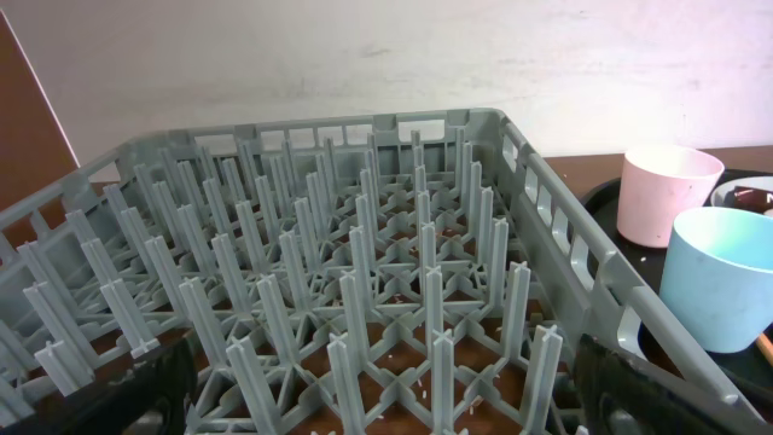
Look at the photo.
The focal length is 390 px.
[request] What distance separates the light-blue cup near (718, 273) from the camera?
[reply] It's roughly 242 mm from the lens.
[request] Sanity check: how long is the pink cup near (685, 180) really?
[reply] Approximately 100 mm.
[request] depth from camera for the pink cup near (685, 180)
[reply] 331 mm from the camera.
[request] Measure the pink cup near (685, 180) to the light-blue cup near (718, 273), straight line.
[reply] Close to 122 mm.
